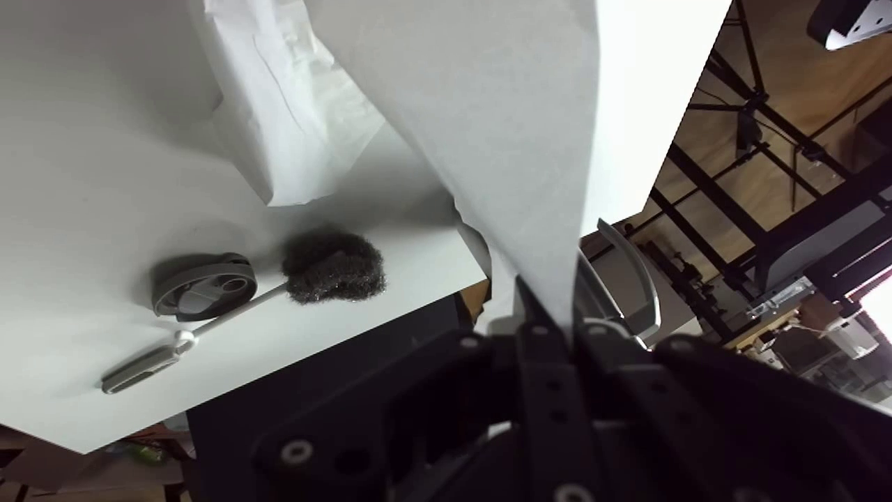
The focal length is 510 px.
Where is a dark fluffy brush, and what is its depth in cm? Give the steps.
Pixel: (332, 265)
Endpoints: (282, 268), (382, 262)
Size in pixels = sqrt((382 - 282)^2 + (268 - 262)^2) = 100 px
Real size: about 9.4 cm
Distance = focal length * real size / size in pixels = 510 * 9.4 / 100 = 47.9 cm
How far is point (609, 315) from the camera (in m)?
0.445
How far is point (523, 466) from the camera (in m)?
0.080
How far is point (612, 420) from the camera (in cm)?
10.2
